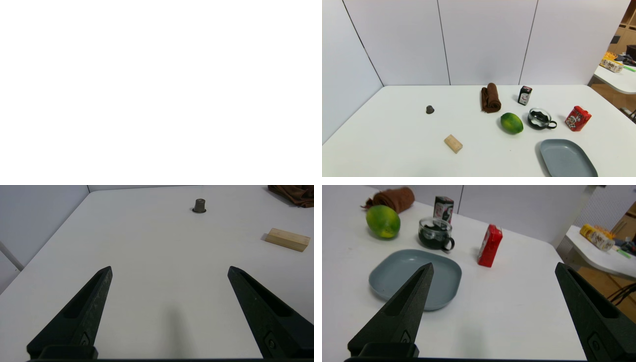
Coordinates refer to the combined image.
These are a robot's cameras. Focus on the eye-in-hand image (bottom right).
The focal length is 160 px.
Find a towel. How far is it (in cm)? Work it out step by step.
Location: (393, 198)
Opposite edges: (361, 206), (414, 198)
Span in pixels = √((414 - 361)² + (206 - 198)²) = 54 px
Actual span ≈ 15.5 cm
Distance = focal length × actual span / span in pixels = 160 × 15.5 / 54 = 45.9 cm
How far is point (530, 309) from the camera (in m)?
0.315
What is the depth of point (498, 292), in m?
0.330
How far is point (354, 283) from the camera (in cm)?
24.6
